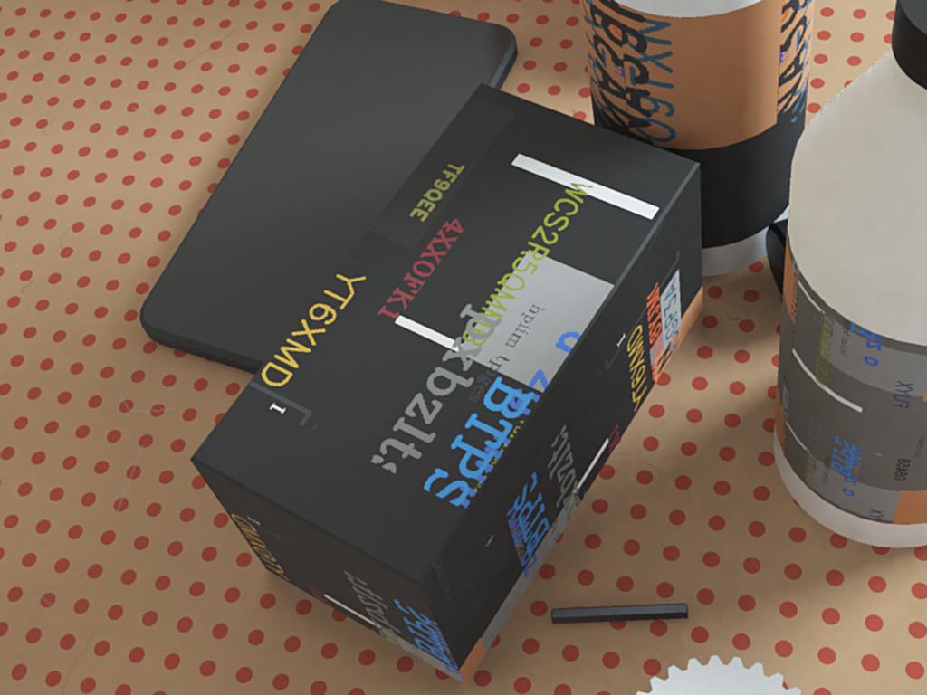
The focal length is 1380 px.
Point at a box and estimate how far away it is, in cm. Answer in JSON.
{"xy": [464, 375], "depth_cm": 34.3}
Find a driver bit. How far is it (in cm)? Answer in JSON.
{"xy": [619, 613], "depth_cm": 37.5}
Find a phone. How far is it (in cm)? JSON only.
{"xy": [319, 173], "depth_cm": 47.0}
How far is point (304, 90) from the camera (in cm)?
49.2
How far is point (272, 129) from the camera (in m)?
0.484
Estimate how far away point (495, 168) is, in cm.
37.7
